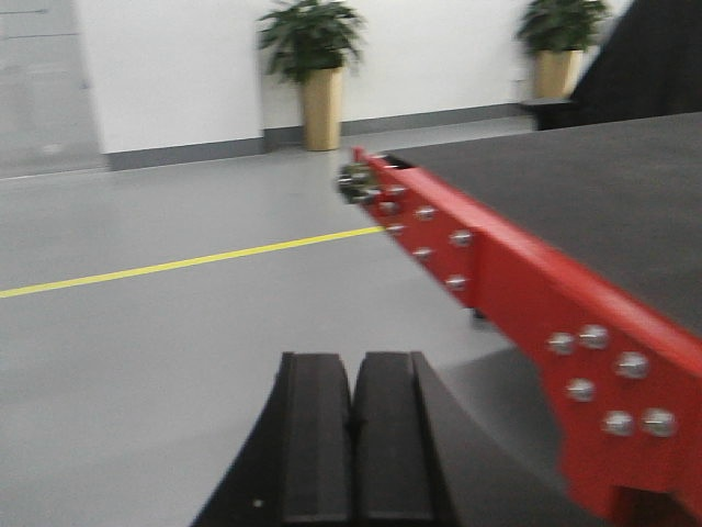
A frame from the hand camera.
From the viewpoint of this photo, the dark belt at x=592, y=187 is 716 millimeters away.
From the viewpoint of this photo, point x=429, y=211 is 665 millimeters away.
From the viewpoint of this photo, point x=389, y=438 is 103 millimeters away.
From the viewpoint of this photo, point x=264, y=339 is 1706 millimeters away.
